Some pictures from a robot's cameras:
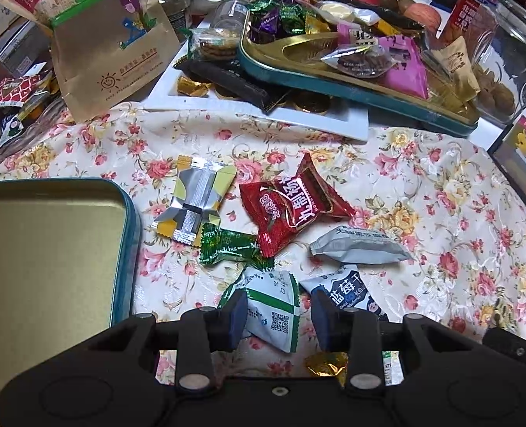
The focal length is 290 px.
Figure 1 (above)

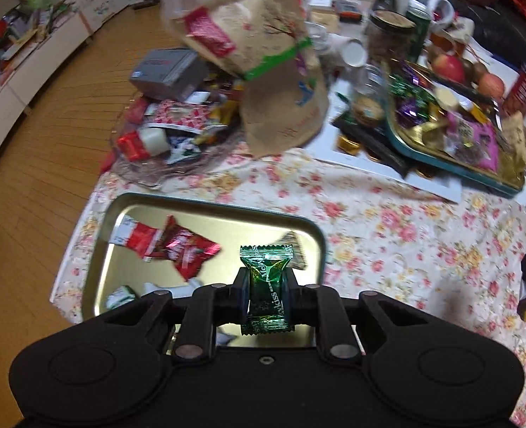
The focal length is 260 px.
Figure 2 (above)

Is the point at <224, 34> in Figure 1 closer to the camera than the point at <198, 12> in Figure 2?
No

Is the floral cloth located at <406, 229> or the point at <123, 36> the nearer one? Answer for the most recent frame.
The floral cloth located at <406, 229>

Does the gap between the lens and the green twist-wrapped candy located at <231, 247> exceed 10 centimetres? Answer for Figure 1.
Yes

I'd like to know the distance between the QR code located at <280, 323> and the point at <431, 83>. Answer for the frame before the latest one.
29.0 centimetres

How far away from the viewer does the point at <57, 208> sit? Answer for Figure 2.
72.8 centimetres

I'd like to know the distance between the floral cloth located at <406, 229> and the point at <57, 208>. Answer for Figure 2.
101.0 centimetres

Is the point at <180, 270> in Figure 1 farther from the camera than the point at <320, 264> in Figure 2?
No

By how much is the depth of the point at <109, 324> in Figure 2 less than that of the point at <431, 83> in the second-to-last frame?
19.5 centimetres

